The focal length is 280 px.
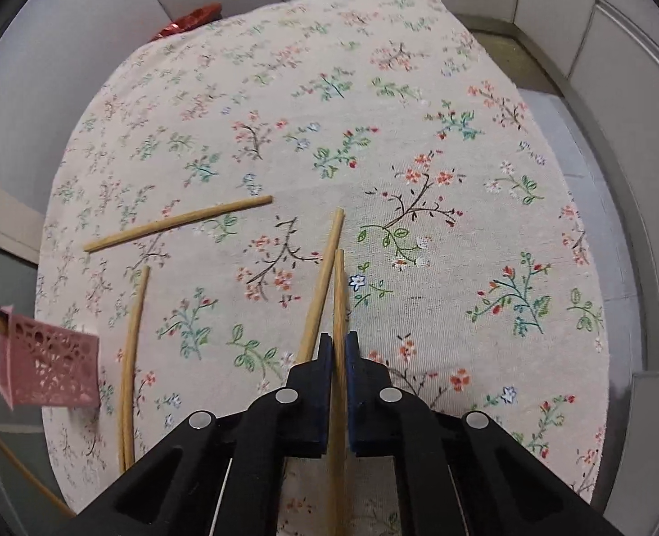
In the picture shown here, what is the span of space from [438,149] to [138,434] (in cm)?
29.8

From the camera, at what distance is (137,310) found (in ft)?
0.56

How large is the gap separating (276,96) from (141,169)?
6.05 inches

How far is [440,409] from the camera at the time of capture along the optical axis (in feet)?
0.38

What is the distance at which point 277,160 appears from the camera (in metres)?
0.18

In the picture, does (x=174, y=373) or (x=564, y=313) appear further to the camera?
(x=174, y=373)

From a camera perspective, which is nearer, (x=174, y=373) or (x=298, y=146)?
(x=174, y=373)

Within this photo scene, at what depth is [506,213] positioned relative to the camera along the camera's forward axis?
13.5 cm

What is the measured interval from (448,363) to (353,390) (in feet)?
0.22

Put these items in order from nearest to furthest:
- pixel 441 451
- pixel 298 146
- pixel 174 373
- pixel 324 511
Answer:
pixel 441 451 < pixel 324 511 < pixel 174 373 < pixel 298 146

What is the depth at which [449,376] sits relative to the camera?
119mm

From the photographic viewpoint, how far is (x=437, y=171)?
153 millimetres

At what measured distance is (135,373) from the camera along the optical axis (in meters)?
0.16

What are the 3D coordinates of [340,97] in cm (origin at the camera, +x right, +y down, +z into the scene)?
(0.7, -13.3, 18.8)

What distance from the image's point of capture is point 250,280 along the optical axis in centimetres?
15.8

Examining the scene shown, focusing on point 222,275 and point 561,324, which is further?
point 222,275

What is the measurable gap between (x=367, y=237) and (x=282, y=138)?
0.10 metres

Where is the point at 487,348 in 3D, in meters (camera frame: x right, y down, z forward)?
(0.079, 0.040, 0.118)

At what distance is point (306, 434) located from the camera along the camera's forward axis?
2.53 inches

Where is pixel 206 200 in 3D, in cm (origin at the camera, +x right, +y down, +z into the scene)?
(-9.1, -5.0, 18.7)

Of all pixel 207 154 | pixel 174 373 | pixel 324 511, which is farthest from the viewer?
pixel 207 154

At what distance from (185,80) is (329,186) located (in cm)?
27.9

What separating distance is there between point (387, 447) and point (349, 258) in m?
0.10
